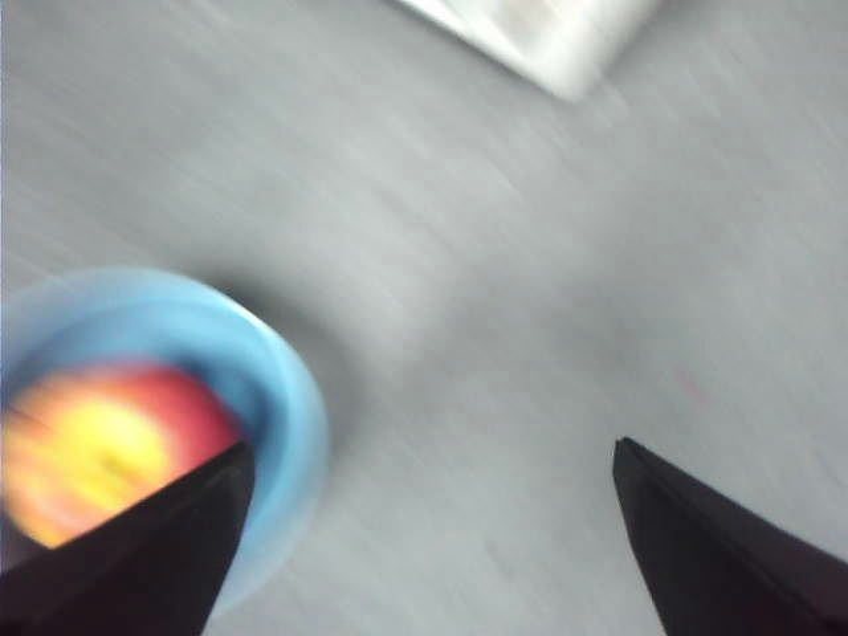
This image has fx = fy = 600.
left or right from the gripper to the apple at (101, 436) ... left
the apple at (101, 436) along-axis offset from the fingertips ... 62 mm
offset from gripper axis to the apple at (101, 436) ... 108 mm to the left and 34 mm down
